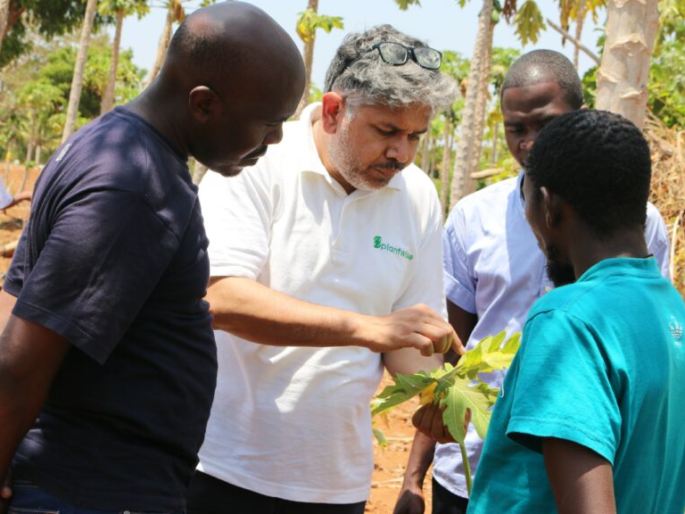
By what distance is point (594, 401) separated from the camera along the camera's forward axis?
1473 millimetres

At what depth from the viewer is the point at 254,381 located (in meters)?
2.57

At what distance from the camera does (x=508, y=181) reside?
3063 millimetres

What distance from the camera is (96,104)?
3226 cm

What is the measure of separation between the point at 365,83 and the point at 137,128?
3.49 ft

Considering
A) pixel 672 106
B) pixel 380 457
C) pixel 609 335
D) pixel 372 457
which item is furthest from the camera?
pixel 672 106

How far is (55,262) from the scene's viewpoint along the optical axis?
1.47 metres

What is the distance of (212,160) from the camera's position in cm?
180

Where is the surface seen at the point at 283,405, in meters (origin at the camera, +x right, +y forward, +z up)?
(-0.17, 2.55, -0.43)

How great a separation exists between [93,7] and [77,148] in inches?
475

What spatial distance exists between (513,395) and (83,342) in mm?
771

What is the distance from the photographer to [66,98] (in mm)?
34152

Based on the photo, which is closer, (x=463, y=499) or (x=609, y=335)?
(x=609, y=335)

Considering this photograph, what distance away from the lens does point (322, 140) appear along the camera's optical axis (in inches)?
109

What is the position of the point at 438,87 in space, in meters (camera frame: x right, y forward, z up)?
(0.28, 2.58, 0.50)

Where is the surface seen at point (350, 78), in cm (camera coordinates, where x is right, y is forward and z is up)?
(2, 263, 53)

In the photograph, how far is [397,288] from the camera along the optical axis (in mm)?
2722

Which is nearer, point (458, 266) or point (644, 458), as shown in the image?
point (644, 458)

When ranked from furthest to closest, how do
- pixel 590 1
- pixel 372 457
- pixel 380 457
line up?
pixel 590 1
pixel 380 457
pixel 372 457

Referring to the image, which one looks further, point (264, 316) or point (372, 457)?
point (372, 457)

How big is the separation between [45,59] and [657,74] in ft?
96.1

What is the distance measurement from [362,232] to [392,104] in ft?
1.30

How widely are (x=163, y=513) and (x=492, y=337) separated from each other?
992 millimetres
